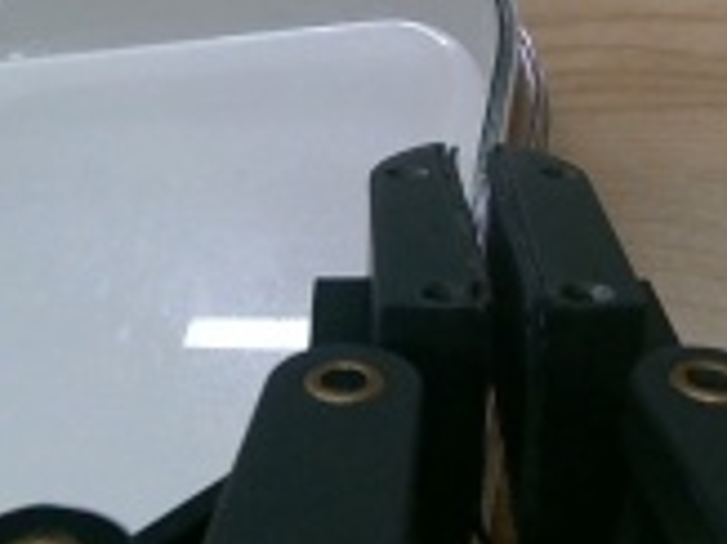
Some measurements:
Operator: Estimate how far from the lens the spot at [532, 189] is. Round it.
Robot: The camera is 9 cm from the spot at [532, 189].
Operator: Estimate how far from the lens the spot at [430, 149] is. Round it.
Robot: The camera is 10 cm from the spot at [430, 149].
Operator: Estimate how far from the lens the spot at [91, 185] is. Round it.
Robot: The camera is 18 cm from the spot at [91, 185].
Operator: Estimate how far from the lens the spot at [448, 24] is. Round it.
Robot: The camera is 16 cm from the spot at [448, 24].
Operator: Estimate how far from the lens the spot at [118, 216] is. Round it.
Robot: The camera is 18 cm from the spot at [118, 216].
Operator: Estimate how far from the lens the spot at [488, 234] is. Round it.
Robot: The camera is 9 cm from the spot at [488, 234].
